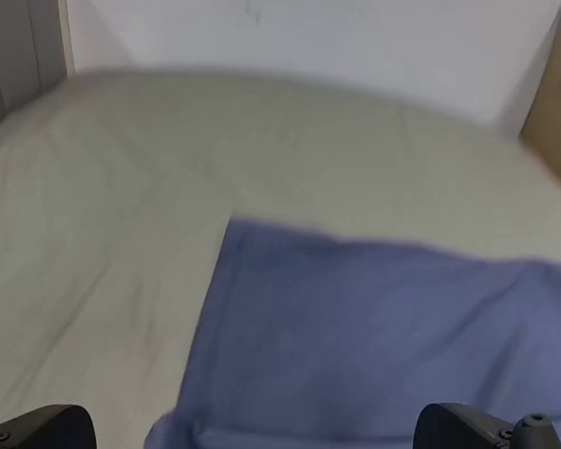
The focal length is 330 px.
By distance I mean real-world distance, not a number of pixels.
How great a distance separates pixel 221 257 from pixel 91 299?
130 millimetres

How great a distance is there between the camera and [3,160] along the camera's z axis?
415 mm

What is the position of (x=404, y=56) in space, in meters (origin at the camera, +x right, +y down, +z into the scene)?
(0.362, -0.489, 0.829)

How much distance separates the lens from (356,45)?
0.824m

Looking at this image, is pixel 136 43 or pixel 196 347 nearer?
pixel 196 347

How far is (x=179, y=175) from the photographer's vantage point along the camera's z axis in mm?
416

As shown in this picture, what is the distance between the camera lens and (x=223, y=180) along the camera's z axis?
418mm

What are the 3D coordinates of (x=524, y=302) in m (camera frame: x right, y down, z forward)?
(0.307, 0.089, 0.327)

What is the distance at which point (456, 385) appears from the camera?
23.8 centimetres

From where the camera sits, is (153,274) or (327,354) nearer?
(327,354)

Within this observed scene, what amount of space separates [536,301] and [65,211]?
0.602 metres

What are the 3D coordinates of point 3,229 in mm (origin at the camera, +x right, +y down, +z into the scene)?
(-334, -2, 298)

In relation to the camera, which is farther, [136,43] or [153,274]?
[136,43]

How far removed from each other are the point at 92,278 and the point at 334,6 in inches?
34.54

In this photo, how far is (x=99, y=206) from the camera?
0.349 meters

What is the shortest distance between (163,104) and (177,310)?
512 mm

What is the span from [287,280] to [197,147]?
0.926ft

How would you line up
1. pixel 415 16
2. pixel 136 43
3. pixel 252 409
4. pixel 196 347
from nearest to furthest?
pixel 252 409, pixel 196 347, pixel 415 16, pixel 136 43

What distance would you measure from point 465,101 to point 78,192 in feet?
3.439

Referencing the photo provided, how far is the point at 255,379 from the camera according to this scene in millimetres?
225

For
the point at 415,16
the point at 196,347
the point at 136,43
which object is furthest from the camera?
the point at 136,43

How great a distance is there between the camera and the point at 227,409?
20.4 centimetres

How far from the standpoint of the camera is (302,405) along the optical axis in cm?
21.4
